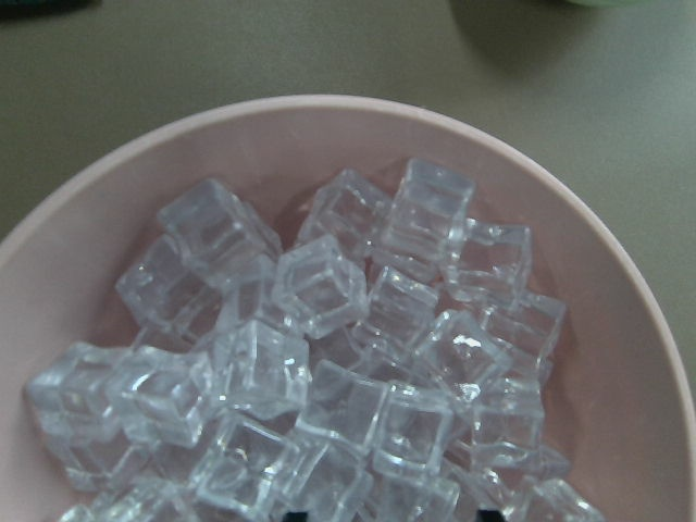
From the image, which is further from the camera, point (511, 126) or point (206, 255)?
point (511, 126)

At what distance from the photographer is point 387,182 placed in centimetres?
16.5

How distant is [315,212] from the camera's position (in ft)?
0.536

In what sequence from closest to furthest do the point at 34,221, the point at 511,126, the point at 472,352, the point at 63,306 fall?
1. the point at 34,221
2. the point at 63,306
3. the point at 472,352
4. the point at 511,126

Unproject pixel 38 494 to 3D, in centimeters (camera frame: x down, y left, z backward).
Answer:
(6.8, 9.0, -14.5)

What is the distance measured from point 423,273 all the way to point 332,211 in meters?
0.036

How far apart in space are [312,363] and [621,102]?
0.217 metres

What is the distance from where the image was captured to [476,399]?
0.543 feet

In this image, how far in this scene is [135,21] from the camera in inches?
8.83

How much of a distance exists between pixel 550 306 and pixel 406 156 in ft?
0.234

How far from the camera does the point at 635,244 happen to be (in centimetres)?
25.4

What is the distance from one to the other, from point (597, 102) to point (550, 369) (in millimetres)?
154

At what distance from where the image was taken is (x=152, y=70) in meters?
0.223

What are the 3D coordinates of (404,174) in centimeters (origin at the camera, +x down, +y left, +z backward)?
(-2.7, -1.7, -15.9)

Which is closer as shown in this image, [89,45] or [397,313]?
[397,313]

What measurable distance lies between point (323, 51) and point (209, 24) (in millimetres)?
53

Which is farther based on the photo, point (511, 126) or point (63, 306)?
point (511, 126)

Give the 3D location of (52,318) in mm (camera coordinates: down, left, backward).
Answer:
(17, 83, -141)

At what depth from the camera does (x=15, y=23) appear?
8.48 inches

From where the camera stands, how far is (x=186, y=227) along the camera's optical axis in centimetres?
15.3

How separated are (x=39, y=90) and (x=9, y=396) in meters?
0.141

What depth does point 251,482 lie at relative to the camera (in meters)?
0.150

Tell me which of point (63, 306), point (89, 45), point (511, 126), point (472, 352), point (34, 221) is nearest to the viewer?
point (34, 221)
